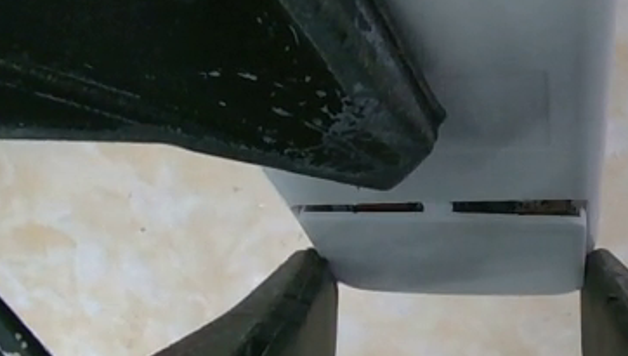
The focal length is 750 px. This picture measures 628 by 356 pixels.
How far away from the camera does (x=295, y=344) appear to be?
104 millimetres

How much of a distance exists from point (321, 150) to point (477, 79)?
1.9 cm

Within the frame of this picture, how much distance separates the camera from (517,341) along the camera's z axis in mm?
312

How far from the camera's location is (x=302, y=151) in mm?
84

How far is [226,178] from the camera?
30.4 centimetres

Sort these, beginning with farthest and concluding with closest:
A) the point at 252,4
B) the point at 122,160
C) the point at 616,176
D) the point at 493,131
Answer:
the point at 122,160 > the point at 616,176 > the point at 493,131 > the point at 252,4

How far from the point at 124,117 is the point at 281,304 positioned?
0.135 ft

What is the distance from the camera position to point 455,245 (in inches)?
5.05

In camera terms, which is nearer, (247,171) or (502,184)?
(502,184)

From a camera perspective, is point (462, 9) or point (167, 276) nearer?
point (462, 9)

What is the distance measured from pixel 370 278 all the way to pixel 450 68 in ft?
0.232

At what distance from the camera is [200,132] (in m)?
0.083

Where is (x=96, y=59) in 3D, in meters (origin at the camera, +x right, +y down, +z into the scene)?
(-0.020, -0.011, 0.075)

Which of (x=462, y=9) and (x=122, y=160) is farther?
(x=122, y=160)

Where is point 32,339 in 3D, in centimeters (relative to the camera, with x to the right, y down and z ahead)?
(-11.3, 6.6, 34.1)

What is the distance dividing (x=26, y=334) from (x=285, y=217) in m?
0.120

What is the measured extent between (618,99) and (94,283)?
22.1 cm

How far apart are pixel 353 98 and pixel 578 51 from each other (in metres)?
0.025

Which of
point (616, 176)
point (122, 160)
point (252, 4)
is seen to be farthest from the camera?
point (122, 160)

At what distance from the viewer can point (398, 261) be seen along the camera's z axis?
0.450ft

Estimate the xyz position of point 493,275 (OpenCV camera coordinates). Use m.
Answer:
(0.034, 0.018, 0.139)

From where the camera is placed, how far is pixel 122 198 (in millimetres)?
313

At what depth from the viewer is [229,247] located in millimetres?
314
